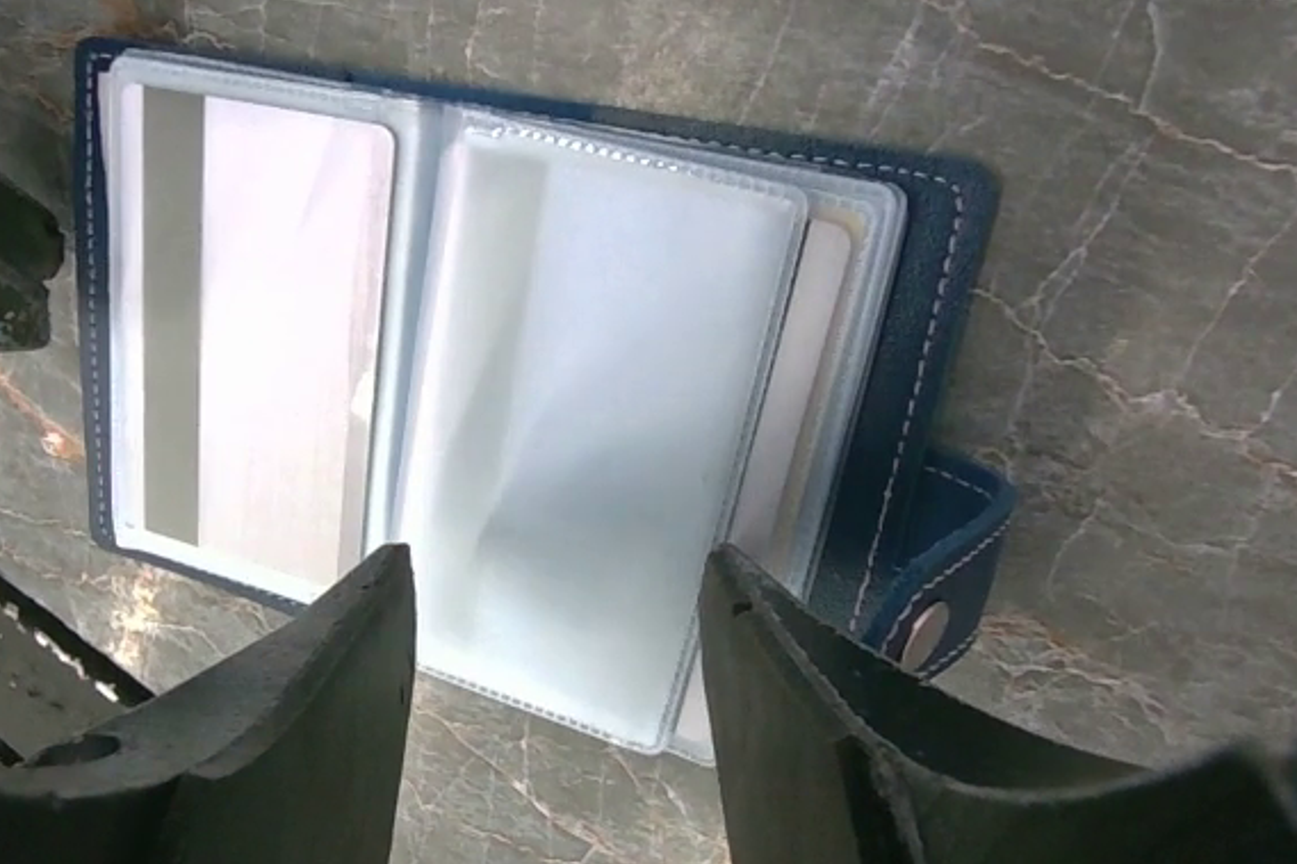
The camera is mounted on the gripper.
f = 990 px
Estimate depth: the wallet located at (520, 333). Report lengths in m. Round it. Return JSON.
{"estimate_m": 0.16}

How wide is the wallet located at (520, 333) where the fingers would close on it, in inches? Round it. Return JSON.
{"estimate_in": 4}

